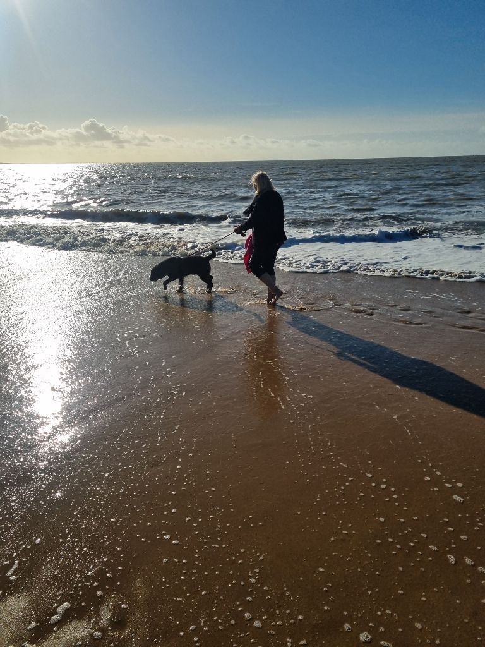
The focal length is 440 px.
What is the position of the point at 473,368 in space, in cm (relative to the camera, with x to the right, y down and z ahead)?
(224, 44, 425)

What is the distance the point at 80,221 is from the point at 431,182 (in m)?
22.1

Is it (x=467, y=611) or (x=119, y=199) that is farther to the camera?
(x=119, y=199)

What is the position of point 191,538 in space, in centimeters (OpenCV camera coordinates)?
(-27, 116, 237)

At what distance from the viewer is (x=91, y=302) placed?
6.51 meters

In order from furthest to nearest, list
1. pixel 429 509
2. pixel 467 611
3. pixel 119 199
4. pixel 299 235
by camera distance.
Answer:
pixel 119 199, pixel 299 235, pixel 429 509, pixel 467 611

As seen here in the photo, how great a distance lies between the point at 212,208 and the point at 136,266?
465 inches

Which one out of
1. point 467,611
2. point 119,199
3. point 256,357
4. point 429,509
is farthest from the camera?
point 119,199

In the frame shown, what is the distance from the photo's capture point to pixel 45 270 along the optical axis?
27.8 feet

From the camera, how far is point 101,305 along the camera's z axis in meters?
6.41

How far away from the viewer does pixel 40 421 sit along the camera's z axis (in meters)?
3.46

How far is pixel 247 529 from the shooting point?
7.93 feet

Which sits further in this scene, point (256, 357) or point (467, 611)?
point (256, 357)

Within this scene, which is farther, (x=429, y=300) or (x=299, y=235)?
(x=299, y=235)

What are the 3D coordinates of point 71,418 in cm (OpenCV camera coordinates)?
(-136, 76, 350)

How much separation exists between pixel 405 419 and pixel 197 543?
6.26 ft

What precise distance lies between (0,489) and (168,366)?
194 cm

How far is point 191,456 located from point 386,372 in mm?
2152

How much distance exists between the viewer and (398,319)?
18.7 feet

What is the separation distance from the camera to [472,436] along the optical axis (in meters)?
3.19

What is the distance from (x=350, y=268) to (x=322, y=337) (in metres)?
3.70

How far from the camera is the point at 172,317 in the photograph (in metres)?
6.03

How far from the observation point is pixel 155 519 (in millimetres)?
2500
